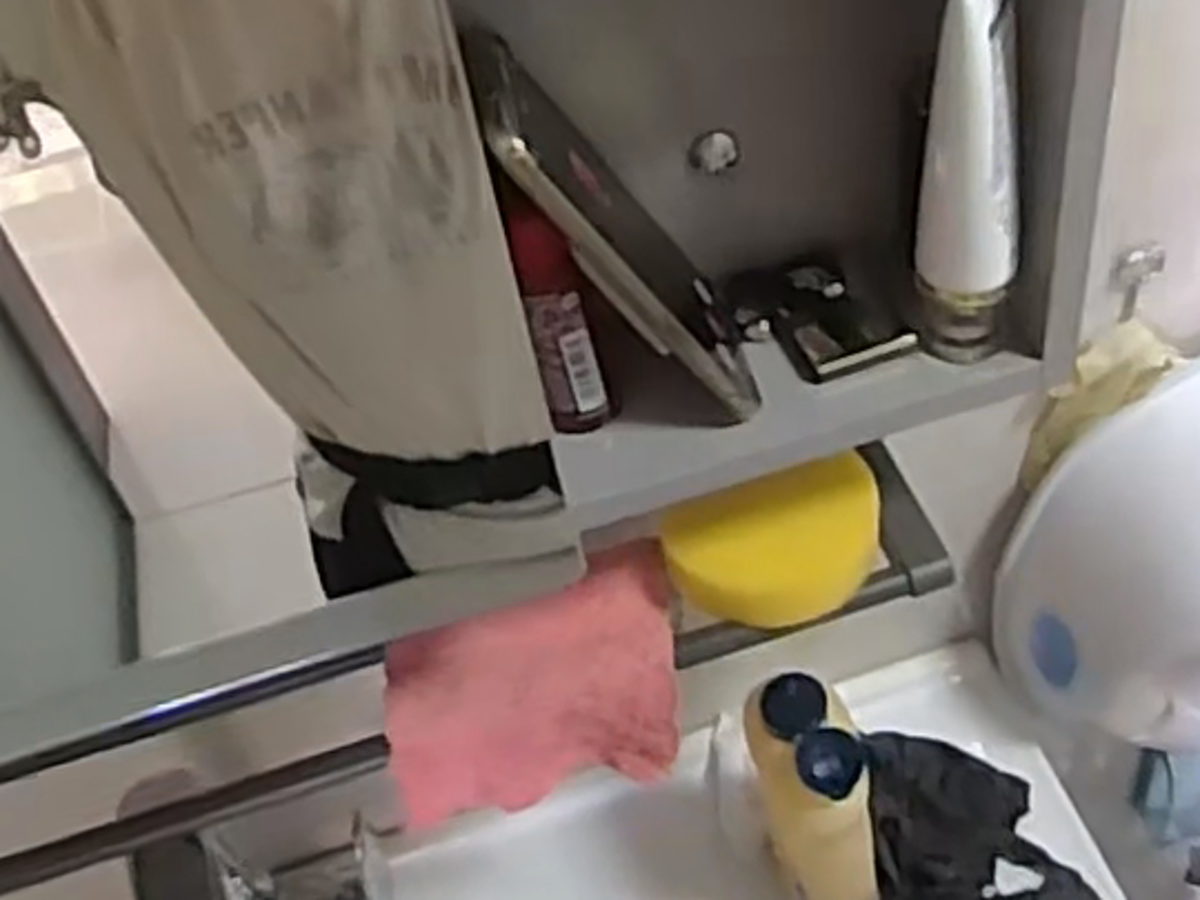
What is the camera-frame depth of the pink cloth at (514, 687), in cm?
61.7
